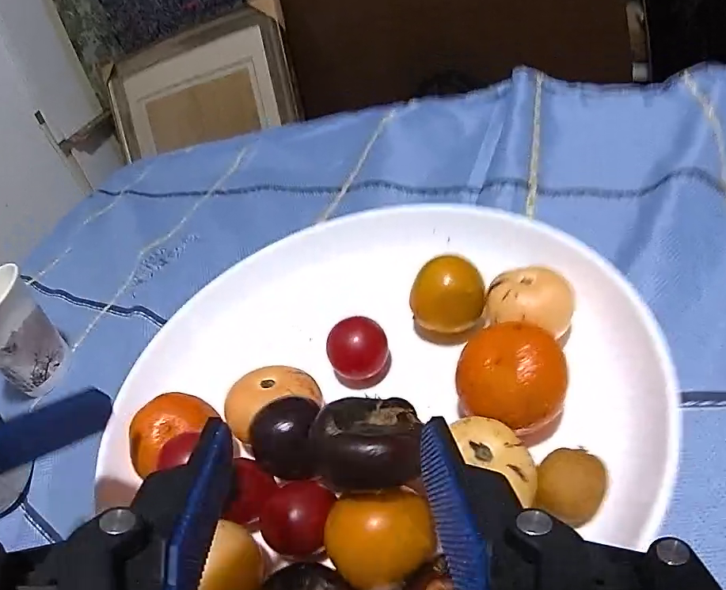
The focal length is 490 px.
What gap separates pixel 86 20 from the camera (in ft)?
4.00

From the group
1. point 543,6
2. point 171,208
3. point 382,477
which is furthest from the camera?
point 543,6

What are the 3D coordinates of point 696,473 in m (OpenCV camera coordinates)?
(0.139, 0.071, 0.156)

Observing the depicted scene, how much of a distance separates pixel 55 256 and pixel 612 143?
0.56 metres

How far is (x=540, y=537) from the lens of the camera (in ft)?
0.24

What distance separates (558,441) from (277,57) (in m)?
1.17

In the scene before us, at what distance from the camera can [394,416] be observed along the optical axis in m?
0.15

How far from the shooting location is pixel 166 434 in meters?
0.19

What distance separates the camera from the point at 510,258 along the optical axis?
0.813 feet

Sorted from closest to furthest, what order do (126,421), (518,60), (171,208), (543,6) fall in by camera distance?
1. (126,421)
2. (171,208)
3. (543,6)
4. (518,60)

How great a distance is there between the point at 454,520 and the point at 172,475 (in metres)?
0.06

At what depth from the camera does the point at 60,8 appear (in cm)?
112.0

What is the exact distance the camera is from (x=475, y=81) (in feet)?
3.48

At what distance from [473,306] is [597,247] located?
10.3 cm

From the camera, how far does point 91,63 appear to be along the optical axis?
1.27 meters

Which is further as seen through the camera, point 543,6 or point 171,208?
point 543,6

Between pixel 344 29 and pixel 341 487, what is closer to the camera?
pixel 341 487

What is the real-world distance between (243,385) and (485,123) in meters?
0.32

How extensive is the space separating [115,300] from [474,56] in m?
0.98

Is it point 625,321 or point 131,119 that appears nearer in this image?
point 625,321

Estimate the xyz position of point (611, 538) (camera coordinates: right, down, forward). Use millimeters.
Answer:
(84, 79, 132)

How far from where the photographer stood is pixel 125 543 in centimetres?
6.6

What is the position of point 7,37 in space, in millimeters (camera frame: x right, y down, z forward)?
(-1014, -765, 989)
